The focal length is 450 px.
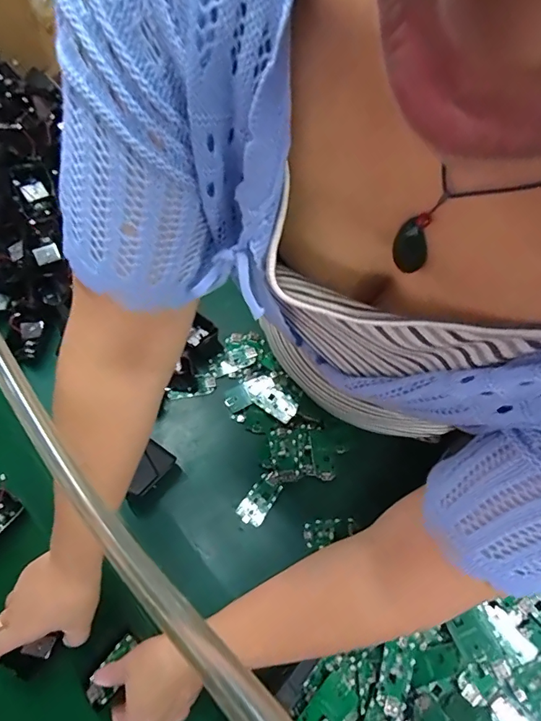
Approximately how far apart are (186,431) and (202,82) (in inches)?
16.76

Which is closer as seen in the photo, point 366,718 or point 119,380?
point 119,380

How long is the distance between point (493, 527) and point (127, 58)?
26.7 centimetres

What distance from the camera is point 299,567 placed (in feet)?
1.111

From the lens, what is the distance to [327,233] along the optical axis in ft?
0.814

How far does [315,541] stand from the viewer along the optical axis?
49.1 cm

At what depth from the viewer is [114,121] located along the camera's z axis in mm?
205

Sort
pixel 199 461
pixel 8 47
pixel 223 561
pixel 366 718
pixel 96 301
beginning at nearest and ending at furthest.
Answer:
pixel 96 301, pixel 366 718, pixel 223 561, pixel 199 461, pixel 8 47

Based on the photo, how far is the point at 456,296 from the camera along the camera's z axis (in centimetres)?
21.2

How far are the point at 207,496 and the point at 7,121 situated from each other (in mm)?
605

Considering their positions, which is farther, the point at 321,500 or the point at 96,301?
the point at 321,500

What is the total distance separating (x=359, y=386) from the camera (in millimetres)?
301

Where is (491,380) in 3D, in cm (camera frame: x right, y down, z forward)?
(10.3, 1.0, 20.9)

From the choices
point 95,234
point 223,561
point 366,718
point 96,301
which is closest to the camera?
point 95,234

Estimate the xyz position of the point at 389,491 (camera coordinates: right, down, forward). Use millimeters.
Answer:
(142, 158, 520)

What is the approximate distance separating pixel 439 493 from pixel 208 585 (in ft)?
1.030

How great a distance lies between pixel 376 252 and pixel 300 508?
1.174 ft

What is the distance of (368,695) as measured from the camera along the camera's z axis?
0.387 meters

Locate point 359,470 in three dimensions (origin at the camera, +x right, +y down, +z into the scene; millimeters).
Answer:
(108, 134, 533)

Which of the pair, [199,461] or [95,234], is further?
[199,461]

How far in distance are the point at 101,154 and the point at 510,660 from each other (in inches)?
20.58

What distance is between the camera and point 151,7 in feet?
0.582

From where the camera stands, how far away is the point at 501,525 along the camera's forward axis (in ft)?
0.709
